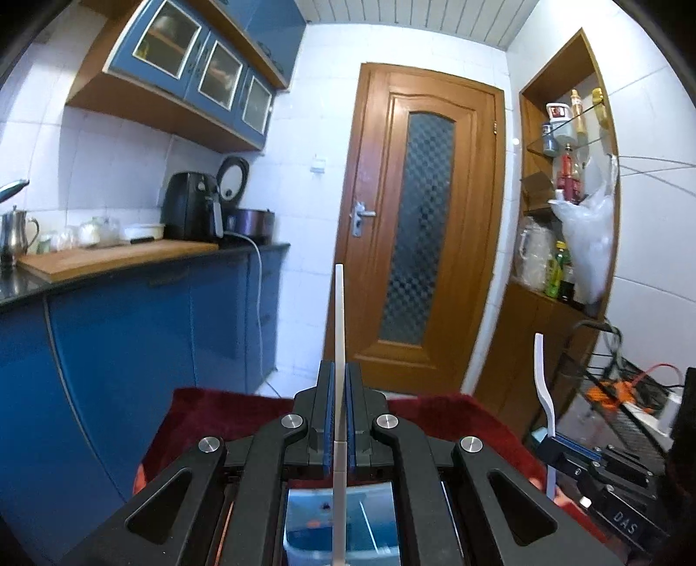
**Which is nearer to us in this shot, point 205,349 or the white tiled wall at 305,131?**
point 205,349

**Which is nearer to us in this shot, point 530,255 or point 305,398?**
point 305,398

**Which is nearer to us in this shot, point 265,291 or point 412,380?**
point 265,291

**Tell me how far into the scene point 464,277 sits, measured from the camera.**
~1.3 m

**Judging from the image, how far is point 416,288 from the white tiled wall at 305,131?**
~1.1 m

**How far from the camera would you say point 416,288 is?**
~1.4 m

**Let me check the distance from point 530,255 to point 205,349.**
~1.4 m

